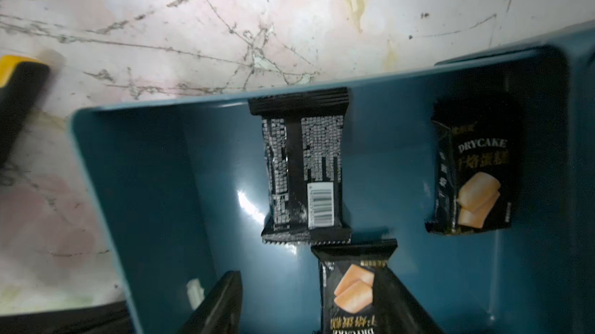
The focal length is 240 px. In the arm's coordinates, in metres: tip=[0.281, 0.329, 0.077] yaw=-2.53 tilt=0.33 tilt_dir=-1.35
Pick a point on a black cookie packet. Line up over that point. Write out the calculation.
Black cookie packet: at (478, 123)
Where the gripper would land: (296, 227)
Offset right in the picture ≈ 0.100 m
Offset up in the picture ≈ 0.057 m
Picture right, in the arm's axes = (cos(yaw), sin(yaw)) = (cos(-2.53), sin(-2.53)) = (-0.819, -0.574)
Picture up, in the arm's axes = (-sin(yaw), cos(yaw)) = (0.574, -0.819)
Move = offset right * picture right + offset up * picture up = 0.100 * (-0.819, -0.574) + 0.057 * (0.574, -0.819) = (-0.049, -0.104) m
Goal = tip + move = (0.281, 0.329) + (-0.049, -0.104) = (0.232, 0.225) m
Distance to move = sqrt((-0.049)^2 + (-0.104)^2) = 0.115 m
Lined up before moving (within 0.02 m)? 0.115 >= 0.02, so no
